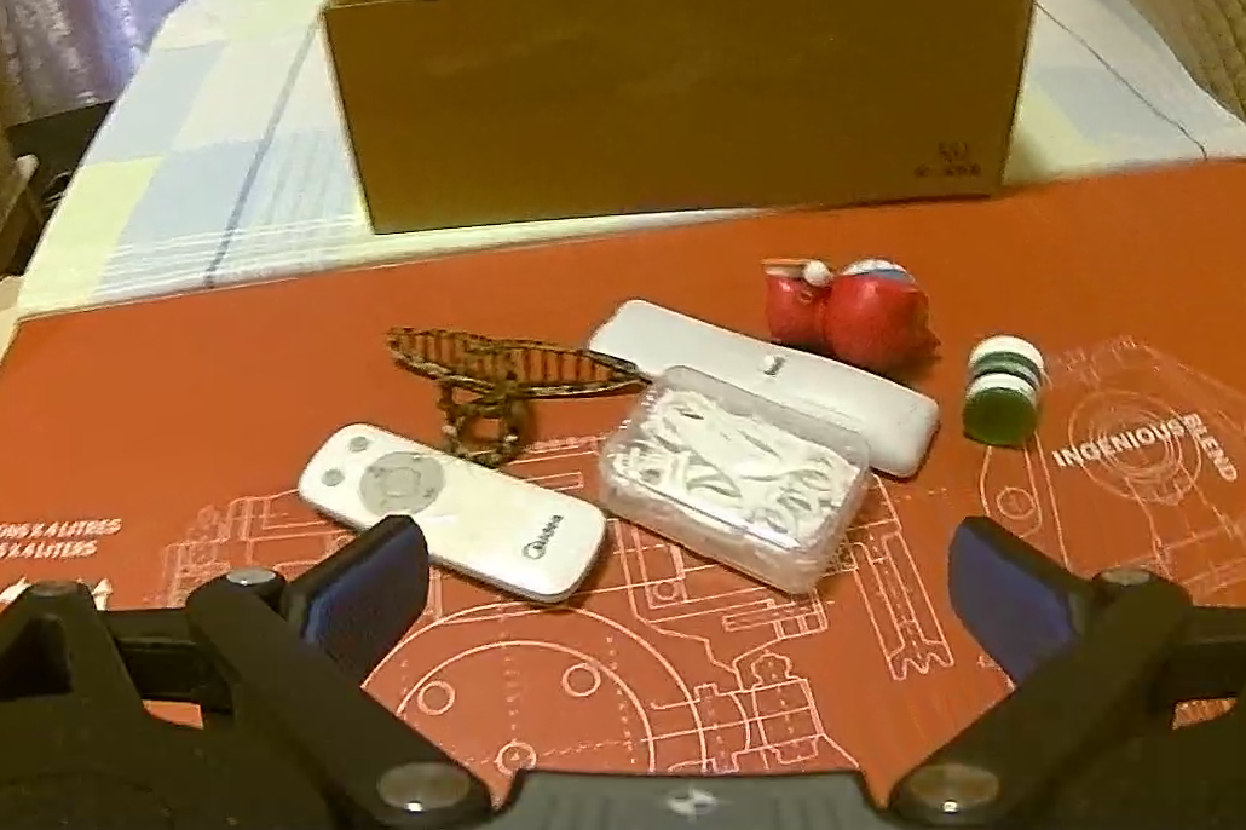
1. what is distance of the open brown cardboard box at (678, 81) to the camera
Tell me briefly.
Roughly 40.2 centimeters.
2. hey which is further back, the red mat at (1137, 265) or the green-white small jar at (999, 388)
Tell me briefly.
The red mat.
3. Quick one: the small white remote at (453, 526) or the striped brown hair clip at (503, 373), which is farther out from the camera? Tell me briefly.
The striped brown hair clip sits farther back.
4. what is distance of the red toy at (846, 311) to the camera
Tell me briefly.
Somewhere near 35.1 centimeters.
